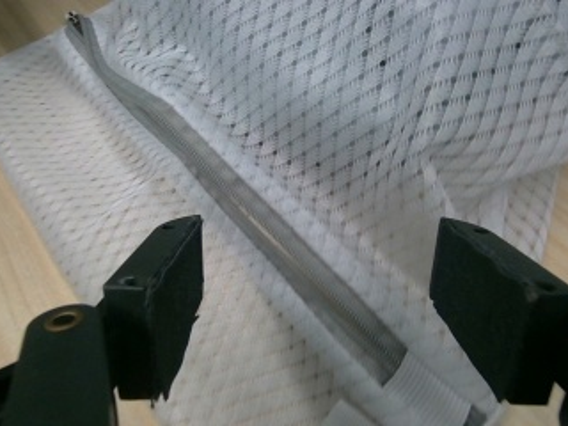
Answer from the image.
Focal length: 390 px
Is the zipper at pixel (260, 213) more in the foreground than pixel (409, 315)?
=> no
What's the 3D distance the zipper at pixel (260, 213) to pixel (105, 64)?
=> ~13.0 centimeters
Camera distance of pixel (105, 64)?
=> ~20.8 centimeters
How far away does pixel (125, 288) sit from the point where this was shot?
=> ~6.5 centimeters
